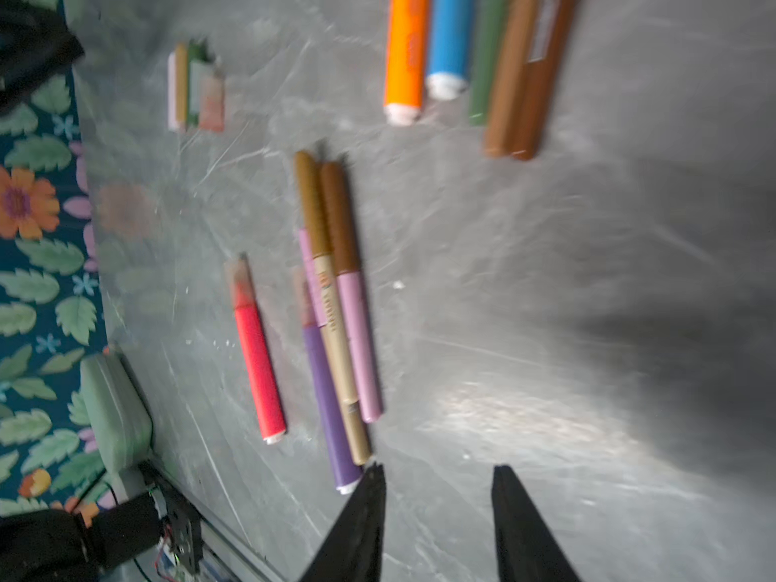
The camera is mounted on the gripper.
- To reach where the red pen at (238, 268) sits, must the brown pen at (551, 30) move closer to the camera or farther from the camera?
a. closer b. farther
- b.
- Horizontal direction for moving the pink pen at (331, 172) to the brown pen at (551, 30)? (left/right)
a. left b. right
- b.
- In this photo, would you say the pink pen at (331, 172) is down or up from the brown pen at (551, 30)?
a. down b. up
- a.
